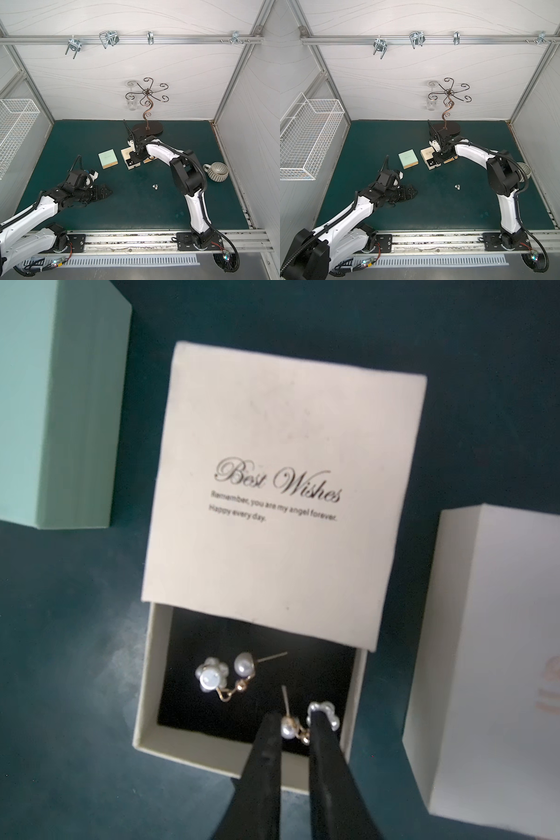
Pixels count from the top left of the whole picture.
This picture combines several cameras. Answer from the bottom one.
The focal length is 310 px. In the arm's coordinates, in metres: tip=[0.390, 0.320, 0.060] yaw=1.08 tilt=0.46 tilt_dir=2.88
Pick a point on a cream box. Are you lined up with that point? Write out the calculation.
Cream box: at (283, 448)
Spot straight below the gripper: (302, 692)
Error right in the picture ~ -0.006 m
Error up in the picture ~ 0.084 m
Picture right, in the arm's axes = (cos(yaw), sin(yaw)) = (cos(1.08), sin(1.08)) = (0.471, 0.882)
Picture up, in the arm's axes = (-sin(yaw), cos(yaw)) = (-0.882, 0.471)
Move = error right * picture right + error up * picture up = -0.006 * (0.471, 0.882) + 0.084 * (-0.882, 0.471) = (-0.077, 0.034) m
New position = tip + move = (0.390, 0.320) + (-0.077, 0.034) = (0.313, 0.354) m
Length of the move = sqrt((-0.077)**2 + 0.034**2) = 0.084 m
Lined up (within 0.02 m)? 0.084 >= 0.02, so no
